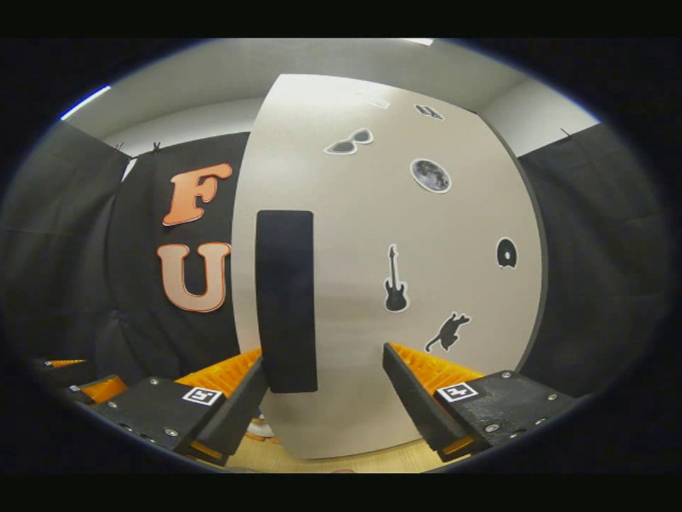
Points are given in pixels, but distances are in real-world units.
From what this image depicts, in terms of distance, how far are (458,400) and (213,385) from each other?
0.12 m

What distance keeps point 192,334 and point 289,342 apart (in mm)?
898

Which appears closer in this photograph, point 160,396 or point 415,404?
point 160,396

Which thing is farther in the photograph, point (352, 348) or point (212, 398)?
point (352, 348)

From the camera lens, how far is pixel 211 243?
2.536 ft

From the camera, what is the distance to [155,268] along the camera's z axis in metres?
0.74

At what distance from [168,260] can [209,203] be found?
32.9 cm

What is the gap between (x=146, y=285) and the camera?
73.1 centimetres

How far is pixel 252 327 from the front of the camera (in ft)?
0.48

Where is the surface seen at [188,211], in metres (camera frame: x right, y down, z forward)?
(-0.634, -0.218, 0.778)

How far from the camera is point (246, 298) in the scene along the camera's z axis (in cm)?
15.0

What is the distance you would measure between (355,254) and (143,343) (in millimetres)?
1176

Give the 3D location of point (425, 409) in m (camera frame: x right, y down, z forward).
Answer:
(0.039, 0.076, 0.073)

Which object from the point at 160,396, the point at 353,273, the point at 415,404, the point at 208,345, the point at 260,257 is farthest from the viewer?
the point at 208,345

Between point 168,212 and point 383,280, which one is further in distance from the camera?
point 168,212

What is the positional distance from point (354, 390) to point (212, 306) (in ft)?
2.57

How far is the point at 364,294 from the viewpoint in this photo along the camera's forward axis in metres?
0.17

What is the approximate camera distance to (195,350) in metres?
0.73

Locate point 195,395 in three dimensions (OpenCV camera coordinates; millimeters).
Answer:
(-62, 69, 65)

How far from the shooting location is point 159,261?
2.451 ft

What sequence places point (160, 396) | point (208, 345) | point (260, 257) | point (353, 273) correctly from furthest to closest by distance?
point (208, 345) → point (353, 273) → point (260, 257) → point (160, 396)

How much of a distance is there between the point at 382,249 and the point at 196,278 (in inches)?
32.73

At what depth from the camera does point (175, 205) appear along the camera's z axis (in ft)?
2.55
